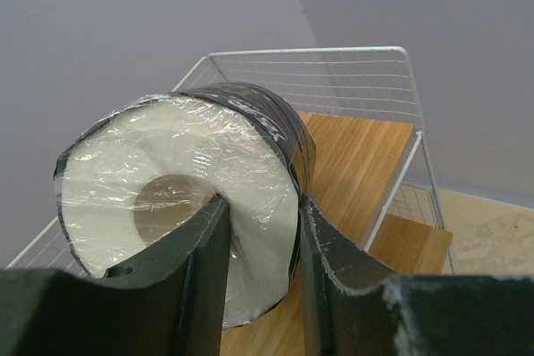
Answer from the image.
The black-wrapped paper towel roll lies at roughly one hundred thirty-one millimetres from the camera.
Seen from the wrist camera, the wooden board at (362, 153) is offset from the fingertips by sixty-eight millimetres right.
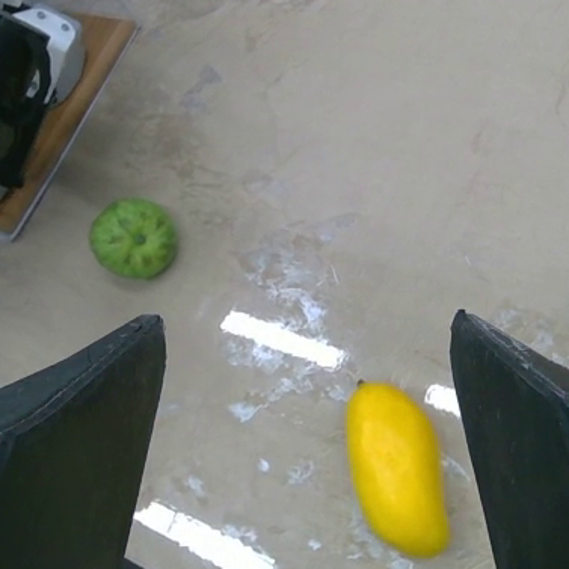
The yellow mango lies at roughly four hundred six millimetres from the camera.
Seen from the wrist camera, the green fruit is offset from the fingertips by one hundred fifty-four millimetres left.
